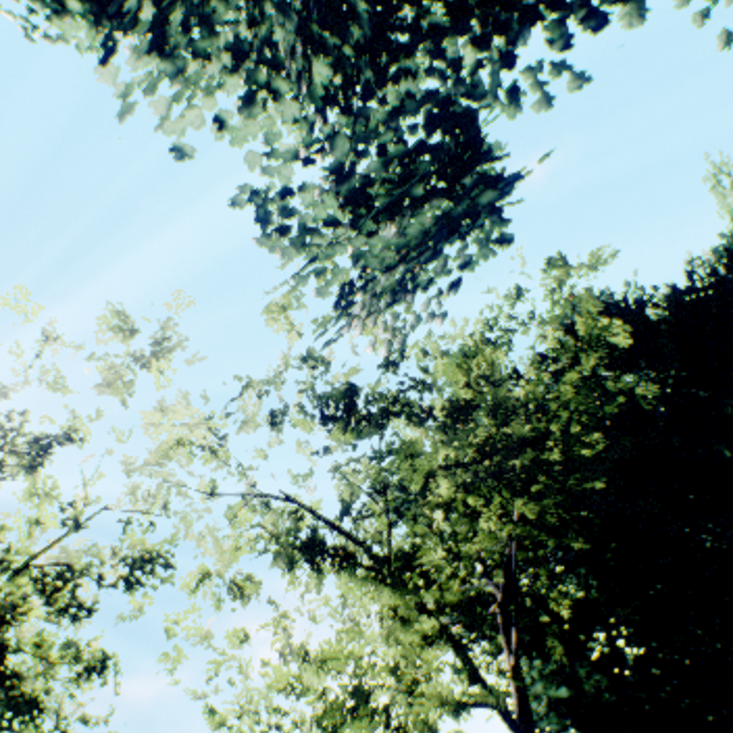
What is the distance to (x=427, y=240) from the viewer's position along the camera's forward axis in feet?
38.2

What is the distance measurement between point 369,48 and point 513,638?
59.1 feet

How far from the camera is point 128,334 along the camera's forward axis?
18.1m

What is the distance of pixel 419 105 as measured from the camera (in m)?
8.32

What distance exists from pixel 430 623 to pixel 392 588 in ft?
6.04

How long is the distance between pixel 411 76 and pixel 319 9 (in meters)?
4.56

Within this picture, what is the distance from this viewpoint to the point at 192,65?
9.85 meters

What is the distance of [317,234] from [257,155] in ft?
4.14

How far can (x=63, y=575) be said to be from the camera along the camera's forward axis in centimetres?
1340

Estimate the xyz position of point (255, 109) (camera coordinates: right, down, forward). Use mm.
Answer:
(-983, -2167, 5949)

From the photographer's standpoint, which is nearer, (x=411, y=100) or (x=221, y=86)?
(x=411, y=100)

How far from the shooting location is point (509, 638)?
22.2 meters

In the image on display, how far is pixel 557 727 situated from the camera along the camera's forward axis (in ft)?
104

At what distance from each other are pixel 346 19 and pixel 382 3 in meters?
1.02

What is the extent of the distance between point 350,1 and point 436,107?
268cm

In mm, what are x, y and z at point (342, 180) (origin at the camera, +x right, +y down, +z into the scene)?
(-342, -2309, 8765)

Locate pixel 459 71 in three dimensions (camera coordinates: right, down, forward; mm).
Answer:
(1029, -3339, 8186)

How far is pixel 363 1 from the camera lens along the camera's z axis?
19.4ft

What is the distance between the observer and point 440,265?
486 inches
